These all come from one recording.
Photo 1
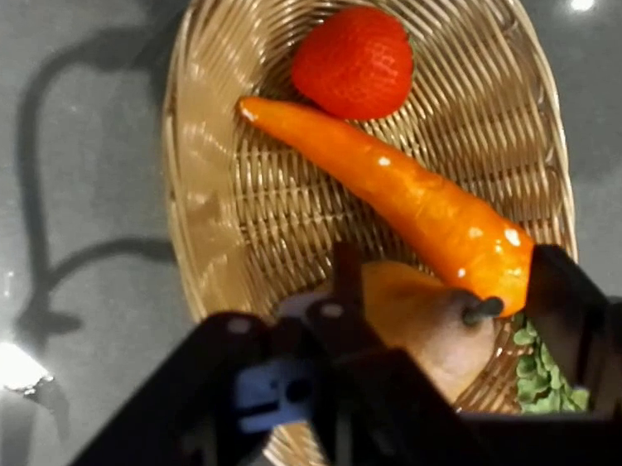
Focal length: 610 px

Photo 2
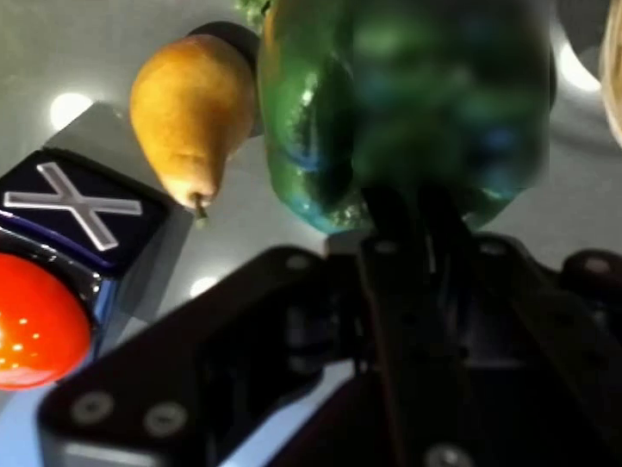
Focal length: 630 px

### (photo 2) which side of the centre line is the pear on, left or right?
Left.

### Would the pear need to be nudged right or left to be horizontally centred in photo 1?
Left.

